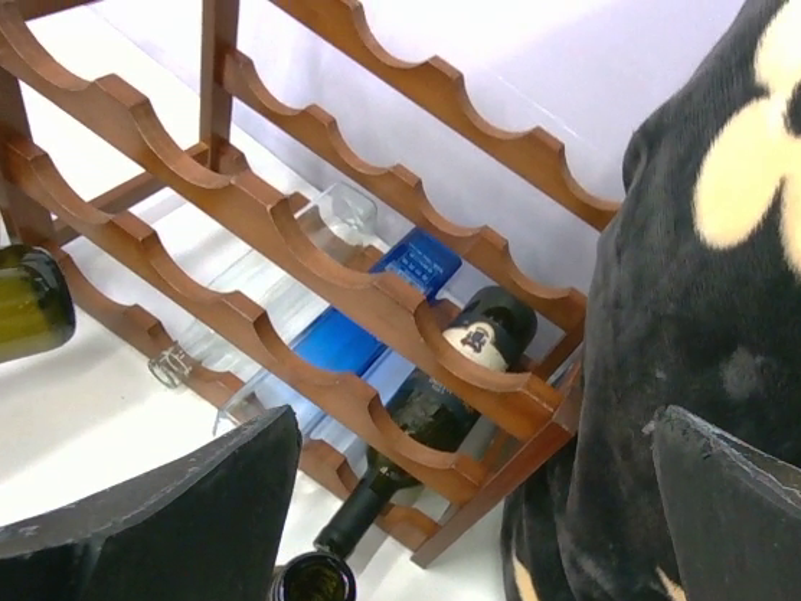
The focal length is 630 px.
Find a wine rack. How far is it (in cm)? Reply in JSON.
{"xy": [2, 61], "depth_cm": 35.8}
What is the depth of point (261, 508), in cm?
12.3
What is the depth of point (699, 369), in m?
0.217
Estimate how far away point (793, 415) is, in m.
0.184
